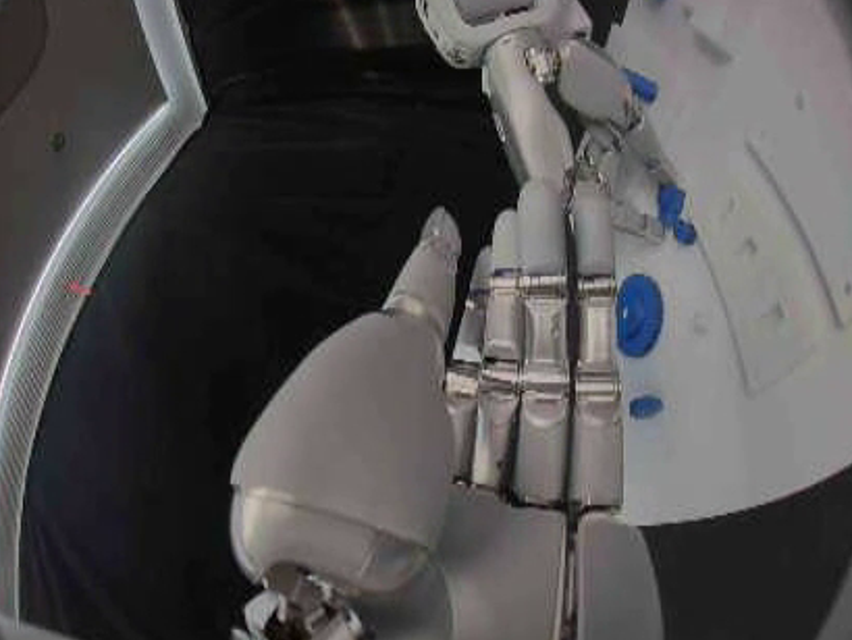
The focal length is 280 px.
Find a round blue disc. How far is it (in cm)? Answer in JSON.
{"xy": [639, 316], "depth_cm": 20.3}
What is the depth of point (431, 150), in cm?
110.2
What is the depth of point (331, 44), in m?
1.119
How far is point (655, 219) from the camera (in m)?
0.189
